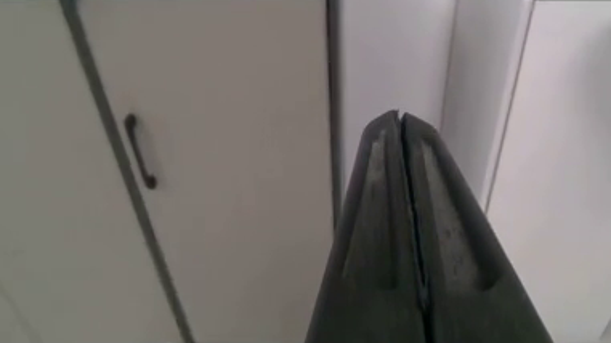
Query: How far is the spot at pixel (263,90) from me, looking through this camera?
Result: 554 millimeters
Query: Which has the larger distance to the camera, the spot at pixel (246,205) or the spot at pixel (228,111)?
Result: the spot at pixel (246,205)
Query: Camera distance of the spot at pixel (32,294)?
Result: 828 millimeters
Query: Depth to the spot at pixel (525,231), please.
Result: 680 millimeters
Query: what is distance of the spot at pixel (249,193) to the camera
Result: 654 millimeters
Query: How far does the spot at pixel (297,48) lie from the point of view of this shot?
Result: 518 millimeters
